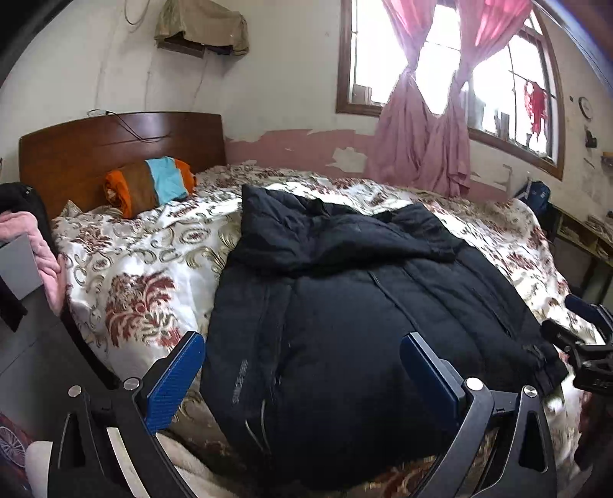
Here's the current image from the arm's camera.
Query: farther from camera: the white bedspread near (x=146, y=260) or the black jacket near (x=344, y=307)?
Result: The white bedspread
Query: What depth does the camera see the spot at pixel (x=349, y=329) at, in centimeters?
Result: 21.8 centimeters
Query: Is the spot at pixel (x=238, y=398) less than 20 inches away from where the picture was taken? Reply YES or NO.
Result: YES
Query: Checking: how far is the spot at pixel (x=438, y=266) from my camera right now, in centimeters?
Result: 29.8 centimeters
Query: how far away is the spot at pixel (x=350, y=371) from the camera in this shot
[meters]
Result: 0.188 meters
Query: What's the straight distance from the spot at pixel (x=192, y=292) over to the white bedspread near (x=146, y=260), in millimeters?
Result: 142 millimeters
